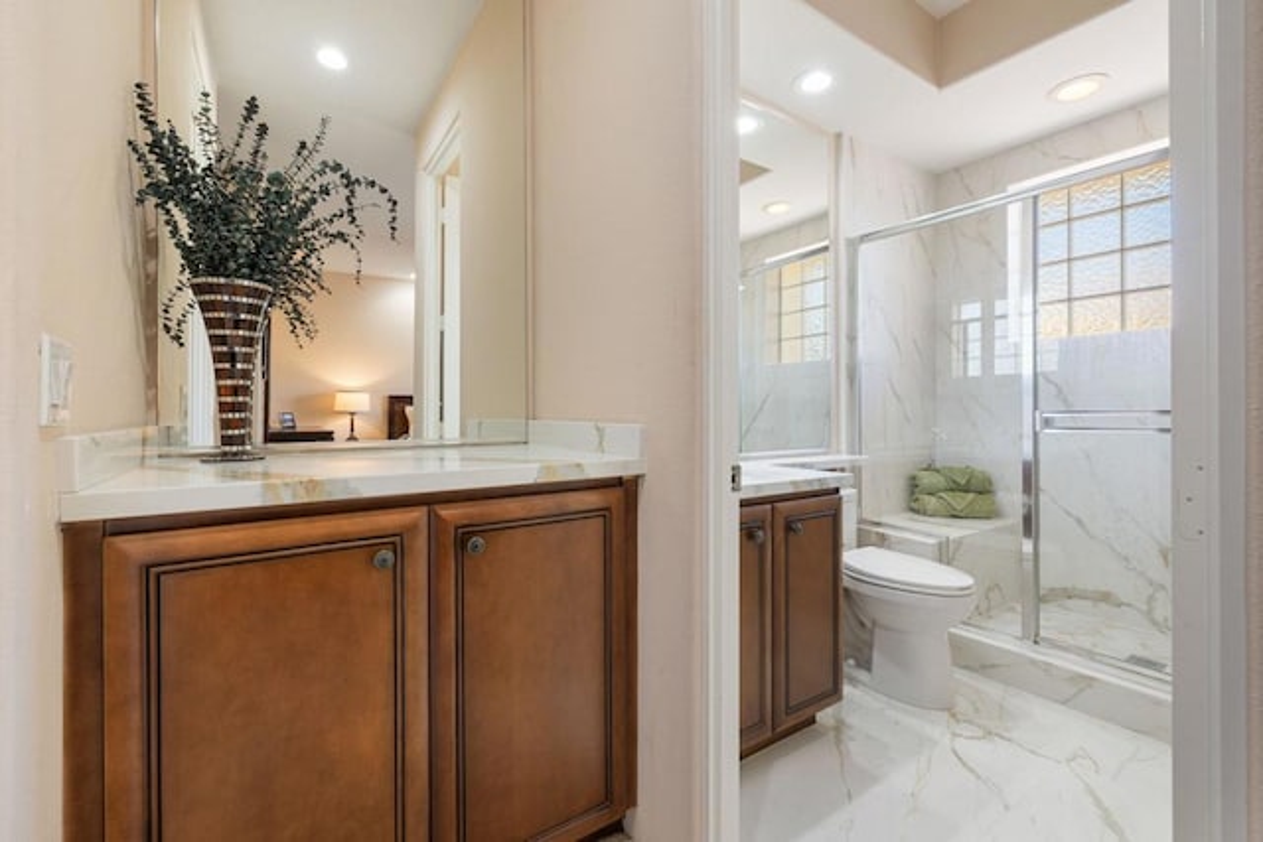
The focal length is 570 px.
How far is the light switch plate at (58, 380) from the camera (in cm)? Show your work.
Opposite edges: (54, 337), (54, 427)
Real span ≈ 11.0 cm
Span in pixels = 427 - 337 = 90 px
Depth = focal length × real span / span in pixels = 570 × 11.0 / 90 = 69.7 cm
